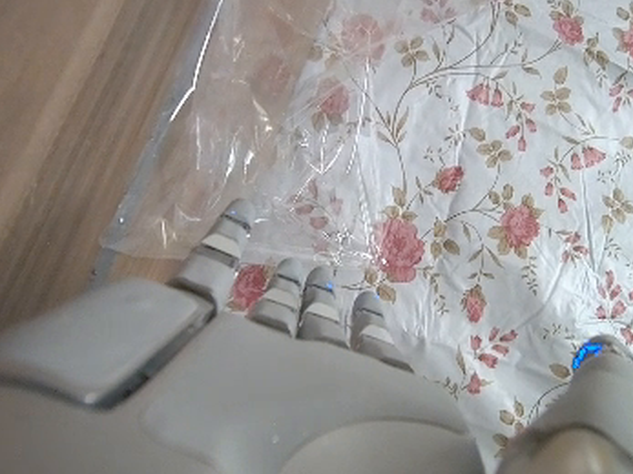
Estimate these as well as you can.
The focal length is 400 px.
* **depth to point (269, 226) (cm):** 54.5
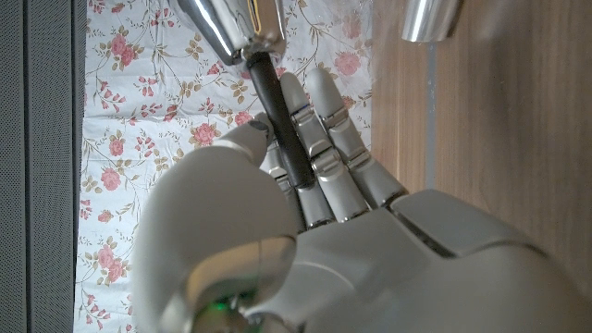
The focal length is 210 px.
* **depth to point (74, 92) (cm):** 117.0
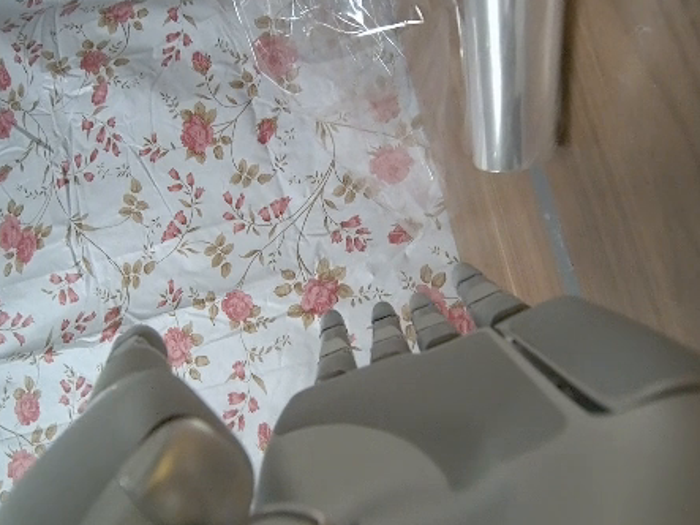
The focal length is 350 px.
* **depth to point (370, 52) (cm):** 56.5
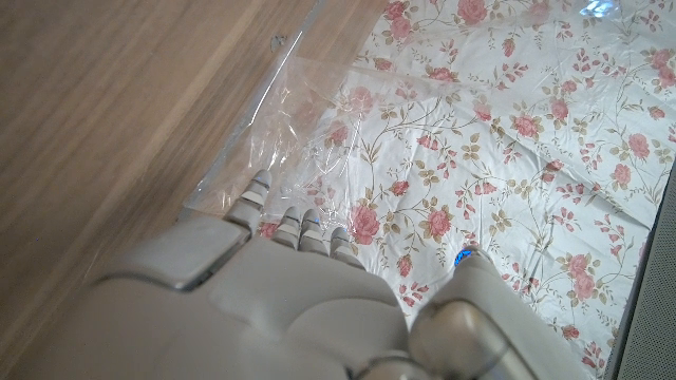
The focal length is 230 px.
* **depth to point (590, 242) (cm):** 57.7
